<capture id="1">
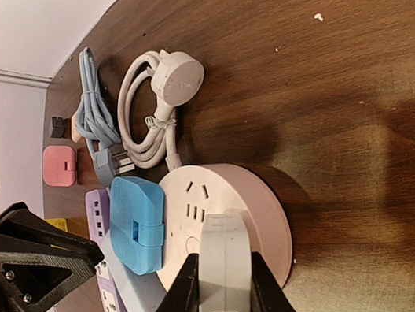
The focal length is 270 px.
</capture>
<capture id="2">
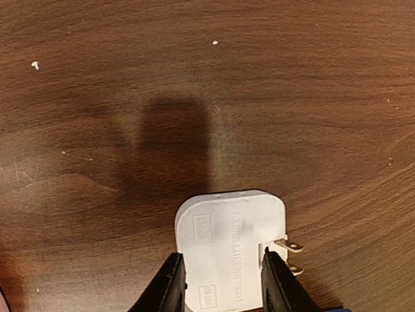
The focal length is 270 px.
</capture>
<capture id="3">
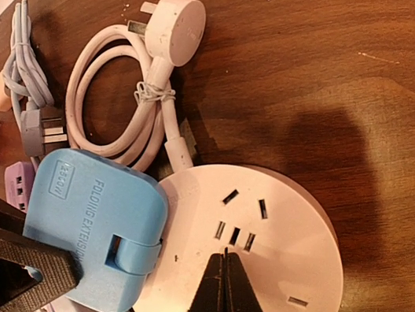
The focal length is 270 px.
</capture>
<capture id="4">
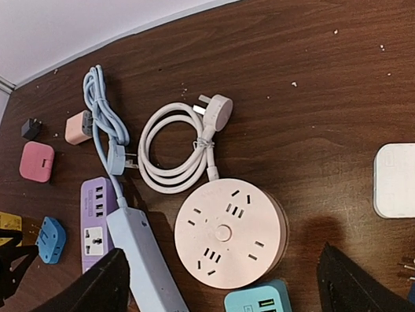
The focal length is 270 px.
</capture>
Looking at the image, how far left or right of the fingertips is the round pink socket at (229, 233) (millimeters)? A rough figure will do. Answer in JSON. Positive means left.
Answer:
{"left_mm": -7}
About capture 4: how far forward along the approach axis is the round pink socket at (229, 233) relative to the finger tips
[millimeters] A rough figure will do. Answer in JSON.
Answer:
{"answer_mm": 97}
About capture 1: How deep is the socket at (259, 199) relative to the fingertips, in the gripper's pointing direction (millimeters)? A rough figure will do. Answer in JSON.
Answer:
{"answer_mm": 41}
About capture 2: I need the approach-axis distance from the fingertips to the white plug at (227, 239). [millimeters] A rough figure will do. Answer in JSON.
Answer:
{"answer_mm": 24}
